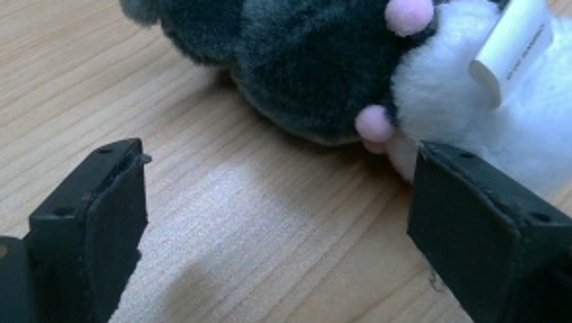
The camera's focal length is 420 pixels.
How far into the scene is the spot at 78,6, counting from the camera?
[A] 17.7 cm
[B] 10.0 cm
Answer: [A] 17.7 cm
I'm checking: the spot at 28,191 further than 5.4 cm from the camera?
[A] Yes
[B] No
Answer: [A] Yes
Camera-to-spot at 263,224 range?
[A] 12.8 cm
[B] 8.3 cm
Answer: [A] 12.8 cm
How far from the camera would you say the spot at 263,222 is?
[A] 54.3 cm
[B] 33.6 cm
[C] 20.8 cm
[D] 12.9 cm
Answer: [D] 12.9 cm
